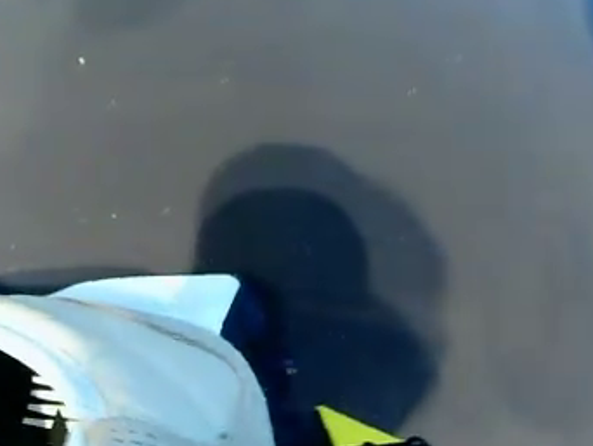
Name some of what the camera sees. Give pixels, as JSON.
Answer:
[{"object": "white shoe", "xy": [137, 436]}]

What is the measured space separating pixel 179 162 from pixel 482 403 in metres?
0.174

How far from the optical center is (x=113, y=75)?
15.0 centimetres

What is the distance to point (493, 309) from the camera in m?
0.147

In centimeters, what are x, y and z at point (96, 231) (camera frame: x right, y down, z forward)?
(-8.4, 0.2, 13.9)

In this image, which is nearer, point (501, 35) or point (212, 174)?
point (212, 174)

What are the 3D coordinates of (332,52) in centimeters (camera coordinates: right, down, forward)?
(1.8, -8.0, 15.8)

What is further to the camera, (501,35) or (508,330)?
(501,35)

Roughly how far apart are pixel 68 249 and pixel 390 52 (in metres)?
0.173

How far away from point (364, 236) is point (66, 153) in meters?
0.137

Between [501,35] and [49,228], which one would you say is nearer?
[49,228]

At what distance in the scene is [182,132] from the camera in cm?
14.8

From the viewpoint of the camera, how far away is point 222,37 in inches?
6.15

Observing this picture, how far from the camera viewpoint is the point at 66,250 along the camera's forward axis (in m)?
0.137

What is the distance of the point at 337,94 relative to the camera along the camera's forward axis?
0.155 metres

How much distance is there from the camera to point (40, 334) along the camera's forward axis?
2.38 inches

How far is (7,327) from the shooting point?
5.8 cm

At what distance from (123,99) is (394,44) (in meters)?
0.130
